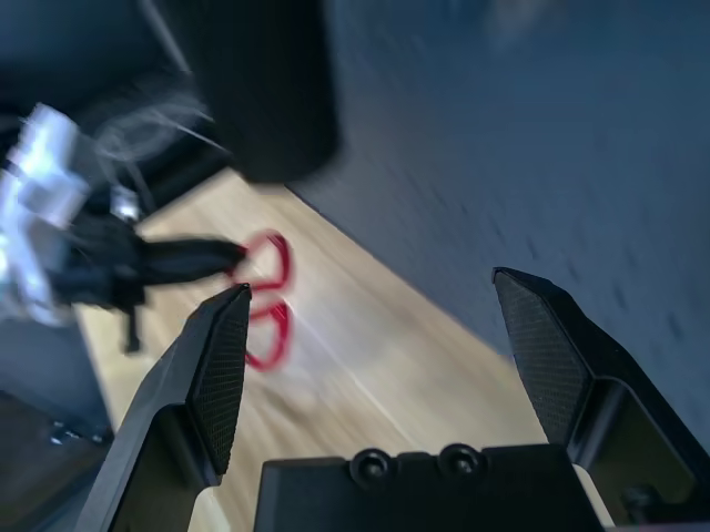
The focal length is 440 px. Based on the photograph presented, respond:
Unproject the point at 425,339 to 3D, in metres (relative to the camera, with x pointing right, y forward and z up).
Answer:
(0.065, 0.376, -0.064)

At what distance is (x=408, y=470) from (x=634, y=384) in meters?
0.044

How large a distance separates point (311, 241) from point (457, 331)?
0.191m

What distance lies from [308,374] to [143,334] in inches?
7.24

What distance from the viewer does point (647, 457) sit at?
71mm

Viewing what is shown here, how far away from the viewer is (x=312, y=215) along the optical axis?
0.508 metres

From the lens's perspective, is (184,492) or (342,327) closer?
(184,492)

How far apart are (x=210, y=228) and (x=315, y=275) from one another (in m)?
0.163

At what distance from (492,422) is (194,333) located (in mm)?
281

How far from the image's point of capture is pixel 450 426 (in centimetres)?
32.4

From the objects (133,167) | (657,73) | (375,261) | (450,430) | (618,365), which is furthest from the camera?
(133,167)

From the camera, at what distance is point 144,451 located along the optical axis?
7.2 cm

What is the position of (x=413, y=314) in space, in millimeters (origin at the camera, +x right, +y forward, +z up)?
(57, 395, -44)

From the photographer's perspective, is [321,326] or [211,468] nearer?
[211,468]

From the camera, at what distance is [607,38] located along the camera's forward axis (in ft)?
0.508

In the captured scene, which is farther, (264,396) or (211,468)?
(264,396)

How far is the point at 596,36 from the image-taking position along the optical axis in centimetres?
15.8

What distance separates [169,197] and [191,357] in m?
0.785

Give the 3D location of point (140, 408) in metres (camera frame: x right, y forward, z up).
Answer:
(-0.038, 0.079, -0.026)

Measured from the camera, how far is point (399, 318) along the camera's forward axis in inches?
15.56

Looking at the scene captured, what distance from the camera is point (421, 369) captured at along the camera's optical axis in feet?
1.178

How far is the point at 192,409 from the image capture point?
82mm

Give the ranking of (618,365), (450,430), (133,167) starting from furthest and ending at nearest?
(133,167) → (450,430) → (618,365)
